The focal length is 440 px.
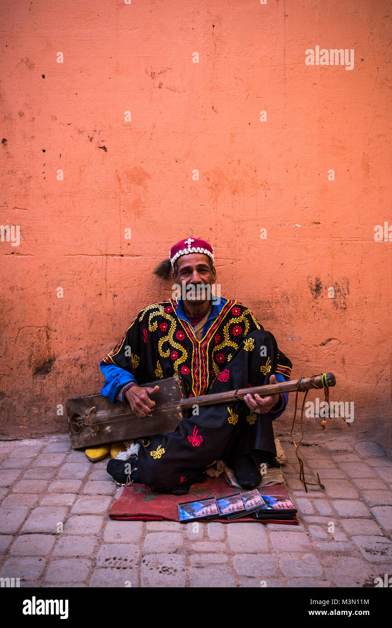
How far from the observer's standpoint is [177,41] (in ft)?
11.5

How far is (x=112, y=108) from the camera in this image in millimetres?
3520

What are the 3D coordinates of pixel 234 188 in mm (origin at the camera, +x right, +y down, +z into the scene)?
(311, -1008, 3543)

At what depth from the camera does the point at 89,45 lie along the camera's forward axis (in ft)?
11.5

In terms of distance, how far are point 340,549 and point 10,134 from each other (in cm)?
364

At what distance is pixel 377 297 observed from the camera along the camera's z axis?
11.7 ft

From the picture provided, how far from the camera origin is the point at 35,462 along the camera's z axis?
3.16 metres

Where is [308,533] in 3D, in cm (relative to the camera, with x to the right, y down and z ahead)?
(58, 114, 230)

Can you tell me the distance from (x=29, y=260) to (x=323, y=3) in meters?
3.08

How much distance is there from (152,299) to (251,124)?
1602 mm

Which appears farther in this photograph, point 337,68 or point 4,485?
point 337,68

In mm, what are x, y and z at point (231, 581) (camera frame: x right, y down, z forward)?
(156, 1167, 1930)

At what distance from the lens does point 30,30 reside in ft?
11.4

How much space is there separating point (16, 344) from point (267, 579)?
2.57 meters

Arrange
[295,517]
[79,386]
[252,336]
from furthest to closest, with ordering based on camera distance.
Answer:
[79,386], [252,336], [295,517]

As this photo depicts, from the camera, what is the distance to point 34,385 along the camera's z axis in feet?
11.8

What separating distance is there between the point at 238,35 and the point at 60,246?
2183 mm

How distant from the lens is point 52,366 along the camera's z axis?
11.8 feet

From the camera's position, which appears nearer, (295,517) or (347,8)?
(295,517)

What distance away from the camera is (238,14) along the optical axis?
3479mm

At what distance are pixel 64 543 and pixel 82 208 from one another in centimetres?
241

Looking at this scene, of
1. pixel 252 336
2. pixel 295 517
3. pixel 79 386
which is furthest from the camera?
pixel 79 386

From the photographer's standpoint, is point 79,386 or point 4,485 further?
point 79,386
